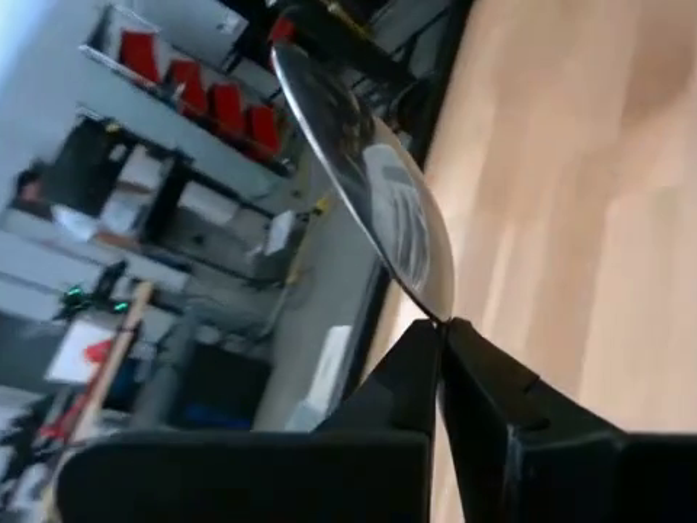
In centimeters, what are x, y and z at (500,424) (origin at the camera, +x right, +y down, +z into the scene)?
(2.1, 2.3, 6.4)

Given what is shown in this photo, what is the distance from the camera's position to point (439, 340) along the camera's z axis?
0.09 metres

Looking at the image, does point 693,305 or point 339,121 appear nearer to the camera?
point 339,121

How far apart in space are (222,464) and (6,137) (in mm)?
4303

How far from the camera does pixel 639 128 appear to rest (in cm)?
31.2

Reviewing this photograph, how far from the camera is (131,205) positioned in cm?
351.1

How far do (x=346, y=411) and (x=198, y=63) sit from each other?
14.729 ft

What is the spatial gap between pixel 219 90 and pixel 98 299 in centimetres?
194.2

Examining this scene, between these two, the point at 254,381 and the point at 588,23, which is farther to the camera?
the point at 254,381

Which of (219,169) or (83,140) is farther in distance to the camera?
(219,169)

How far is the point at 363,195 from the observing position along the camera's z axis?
92 millimetres

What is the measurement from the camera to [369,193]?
93 mm

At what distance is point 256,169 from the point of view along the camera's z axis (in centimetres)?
420.9

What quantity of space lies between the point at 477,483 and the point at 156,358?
3715mm

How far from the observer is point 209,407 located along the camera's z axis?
3054 mm

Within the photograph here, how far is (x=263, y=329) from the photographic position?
3733mm

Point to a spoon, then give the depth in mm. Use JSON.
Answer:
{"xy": [362, 180], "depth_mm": 93}

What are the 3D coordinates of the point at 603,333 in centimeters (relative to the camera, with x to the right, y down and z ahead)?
(15.8, 4.4, 27.6)
